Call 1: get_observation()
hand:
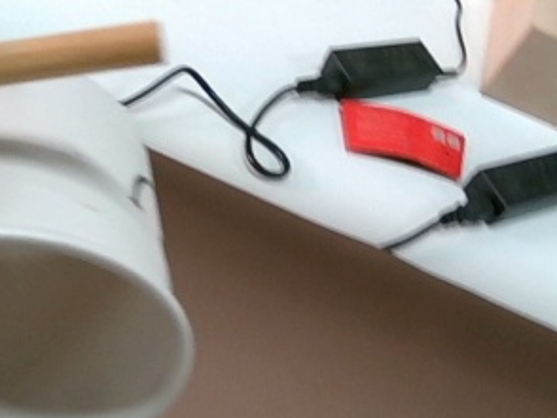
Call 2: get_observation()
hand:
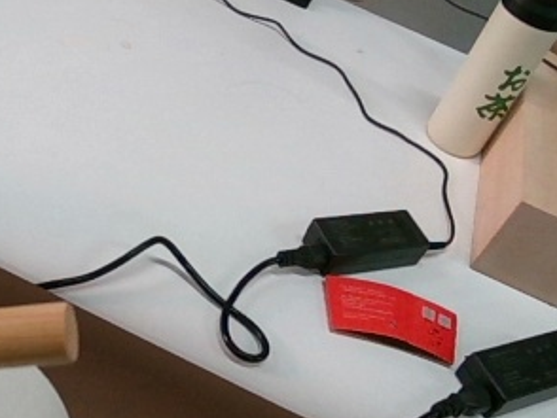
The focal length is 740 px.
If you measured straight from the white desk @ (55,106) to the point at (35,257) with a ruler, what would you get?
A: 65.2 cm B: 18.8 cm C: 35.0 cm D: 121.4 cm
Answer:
B
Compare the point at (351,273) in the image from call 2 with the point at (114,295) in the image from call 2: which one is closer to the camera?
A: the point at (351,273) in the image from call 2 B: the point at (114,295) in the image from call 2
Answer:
B
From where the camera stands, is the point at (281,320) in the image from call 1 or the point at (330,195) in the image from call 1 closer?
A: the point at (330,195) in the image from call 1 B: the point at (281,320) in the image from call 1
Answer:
B
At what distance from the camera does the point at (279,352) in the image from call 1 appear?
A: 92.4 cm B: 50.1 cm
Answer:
B
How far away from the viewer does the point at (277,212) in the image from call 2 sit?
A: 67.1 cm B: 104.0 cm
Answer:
A
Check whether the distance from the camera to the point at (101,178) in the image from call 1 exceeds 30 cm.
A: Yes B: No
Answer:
B
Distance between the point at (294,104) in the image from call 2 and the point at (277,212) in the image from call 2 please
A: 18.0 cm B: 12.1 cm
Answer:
A
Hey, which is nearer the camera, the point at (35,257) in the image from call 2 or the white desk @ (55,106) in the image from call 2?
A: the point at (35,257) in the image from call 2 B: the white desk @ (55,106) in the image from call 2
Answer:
A
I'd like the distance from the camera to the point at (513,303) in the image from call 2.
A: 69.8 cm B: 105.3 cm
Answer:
A
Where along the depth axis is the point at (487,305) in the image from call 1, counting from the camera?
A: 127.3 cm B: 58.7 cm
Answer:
B
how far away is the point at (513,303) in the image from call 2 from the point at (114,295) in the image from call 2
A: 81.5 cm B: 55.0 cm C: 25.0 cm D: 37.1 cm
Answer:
D
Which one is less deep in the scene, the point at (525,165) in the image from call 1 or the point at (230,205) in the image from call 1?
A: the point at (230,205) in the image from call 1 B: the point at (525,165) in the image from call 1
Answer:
A
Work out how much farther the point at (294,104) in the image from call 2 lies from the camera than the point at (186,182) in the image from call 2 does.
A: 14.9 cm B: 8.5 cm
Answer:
A
